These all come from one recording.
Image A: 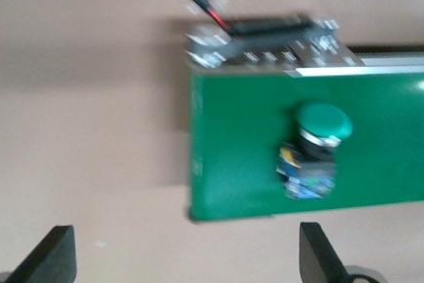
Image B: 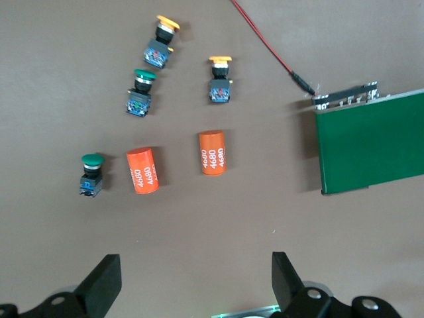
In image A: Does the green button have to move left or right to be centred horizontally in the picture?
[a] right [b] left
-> b
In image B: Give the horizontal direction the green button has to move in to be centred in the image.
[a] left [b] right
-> b
